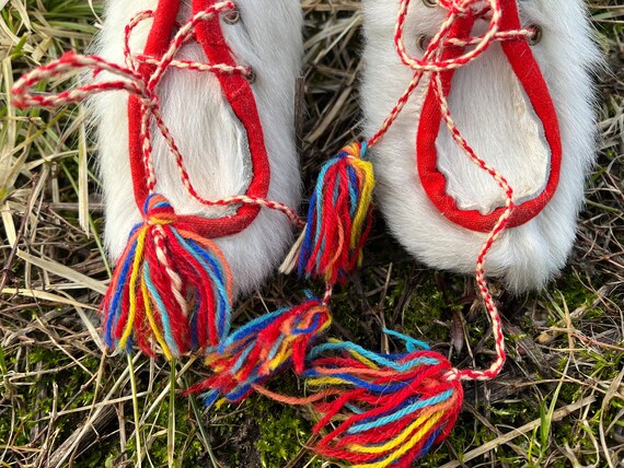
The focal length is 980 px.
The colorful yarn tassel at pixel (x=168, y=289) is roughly 56 millimetres across.
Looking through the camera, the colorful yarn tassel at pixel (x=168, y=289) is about 449 millimetres away.
